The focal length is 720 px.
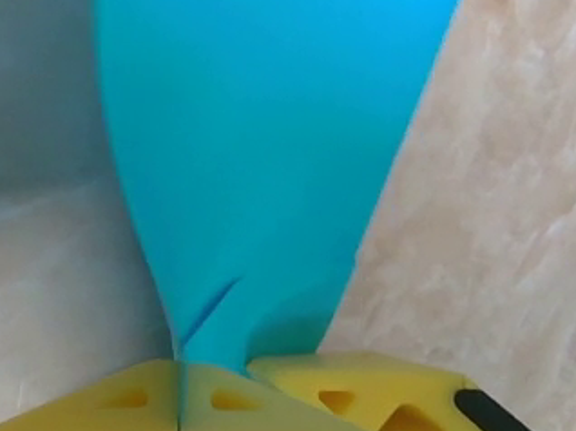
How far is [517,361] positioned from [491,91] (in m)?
0.133

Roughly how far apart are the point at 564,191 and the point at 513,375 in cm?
7.8

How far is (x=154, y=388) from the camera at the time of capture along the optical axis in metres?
0.083

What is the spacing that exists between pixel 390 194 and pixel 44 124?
11.0cm

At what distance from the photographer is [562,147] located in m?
0.278

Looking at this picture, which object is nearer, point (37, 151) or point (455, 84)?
point (37, 151)

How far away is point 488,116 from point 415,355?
7.9 centimetres

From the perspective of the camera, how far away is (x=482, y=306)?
267 mm

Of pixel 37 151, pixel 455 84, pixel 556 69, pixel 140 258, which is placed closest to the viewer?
pixel 37 151

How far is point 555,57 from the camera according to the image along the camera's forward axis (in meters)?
0.250

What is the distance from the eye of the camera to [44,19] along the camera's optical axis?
4.12 inches

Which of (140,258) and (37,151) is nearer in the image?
(37,151)

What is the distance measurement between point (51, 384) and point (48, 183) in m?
0.040

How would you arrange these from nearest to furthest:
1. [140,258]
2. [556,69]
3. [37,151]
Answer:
[37,151]
[140,258]
[556,69]

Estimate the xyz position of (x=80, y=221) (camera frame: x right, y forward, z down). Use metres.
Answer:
(-0.037, 0.123, 0.001)

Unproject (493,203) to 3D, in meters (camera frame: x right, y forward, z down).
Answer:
(0.067, 0.248, -0.005)

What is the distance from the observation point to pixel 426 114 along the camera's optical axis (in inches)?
7.87

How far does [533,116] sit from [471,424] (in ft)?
0.492

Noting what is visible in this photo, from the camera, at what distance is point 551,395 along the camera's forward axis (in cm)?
35.9

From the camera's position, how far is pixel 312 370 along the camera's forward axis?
0.423ft

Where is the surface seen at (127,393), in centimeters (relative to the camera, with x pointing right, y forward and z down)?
(-1.8, 8.2, 2.0)

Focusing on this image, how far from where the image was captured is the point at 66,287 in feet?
0.412
